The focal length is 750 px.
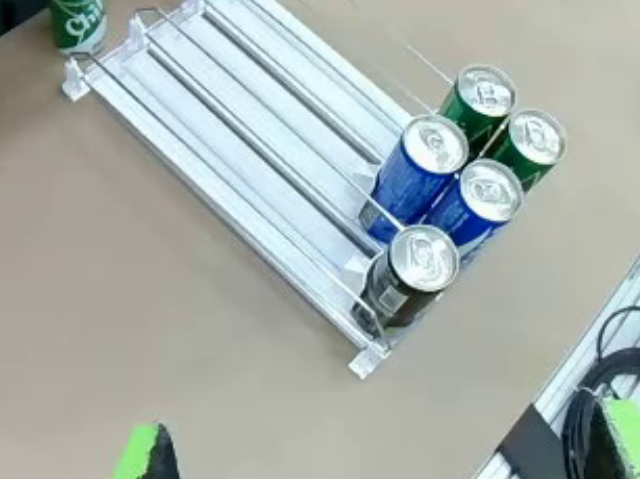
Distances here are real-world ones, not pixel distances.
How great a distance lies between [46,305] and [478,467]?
0.386 meters

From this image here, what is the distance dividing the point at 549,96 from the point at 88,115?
485 mm

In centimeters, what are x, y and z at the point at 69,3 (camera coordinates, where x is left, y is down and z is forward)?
(21.9, -20.7, 61.3)

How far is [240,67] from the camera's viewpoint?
71.5 centimetres

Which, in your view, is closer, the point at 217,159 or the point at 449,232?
the point at 449,232

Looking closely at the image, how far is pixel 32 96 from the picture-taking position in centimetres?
66.4

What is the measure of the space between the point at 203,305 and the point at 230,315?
0.079 feet

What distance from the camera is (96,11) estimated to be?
64.1 cm

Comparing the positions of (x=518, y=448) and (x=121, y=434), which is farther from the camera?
(x=518, y=448)

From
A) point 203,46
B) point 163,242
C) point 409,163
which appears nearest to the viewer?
point 409,163

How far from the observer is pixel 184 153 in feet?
2.180

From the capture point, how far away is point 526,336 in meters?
0.671

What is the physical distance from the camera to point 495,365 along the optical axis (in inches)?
25.73

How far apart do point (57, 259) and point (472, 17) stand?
1.703 ft

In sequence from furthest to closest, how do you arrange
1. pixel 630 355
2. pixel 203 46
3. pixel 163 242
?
pixel 630 355 → pixel 203 46 → pixel 163 242

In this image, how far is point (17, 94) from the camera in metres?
0.662

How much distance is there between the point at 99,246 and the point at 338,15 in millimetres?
355

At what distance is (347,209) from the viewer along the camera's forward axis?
2.215ft

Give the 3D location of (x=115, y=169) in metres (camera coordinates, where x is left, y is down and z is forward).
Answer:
(0.182, -0.062, 0.652)

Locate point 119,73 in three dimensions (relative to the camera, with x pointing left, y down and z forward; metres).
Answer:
(0.190, -0.157, 0.685)

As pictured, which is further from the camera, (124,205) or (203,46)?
(203,46)

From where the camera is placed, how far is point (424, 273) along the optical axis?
53.0 centimetres

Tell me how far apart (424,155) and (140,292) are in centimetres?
25.7
